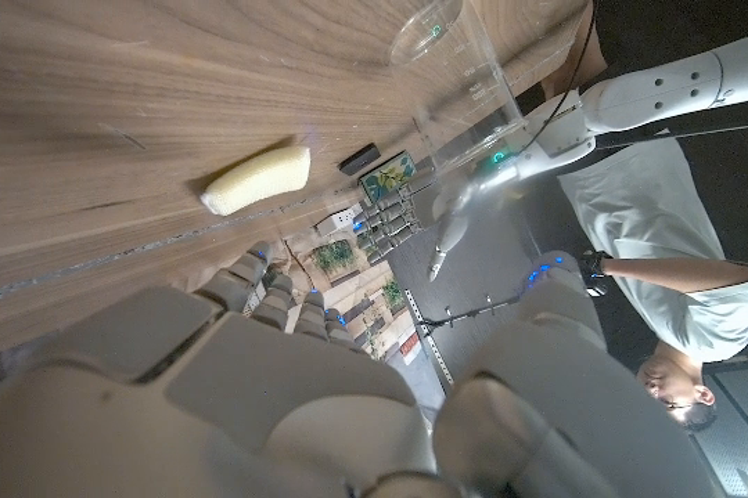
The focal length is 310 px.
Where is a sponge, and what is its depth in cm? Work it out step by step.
Location: (270, 174)
Edge pixels: (201, 200), (309, 161)
Apparent size = sqrt((309 - 201)^2 + (200 - 161)^2) = 115 px
True size: about 10.3 cm
Distance = focal length * true size / apparent size = 310 * 10.3 / 115 = 27.8 cm
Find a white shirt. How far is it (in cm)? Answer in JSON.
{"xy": [630, 194], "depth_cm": 100.6}
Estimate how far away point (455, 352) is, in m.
2.30
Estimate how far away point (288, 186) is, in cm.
32.4
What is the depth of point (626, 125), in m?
0.39
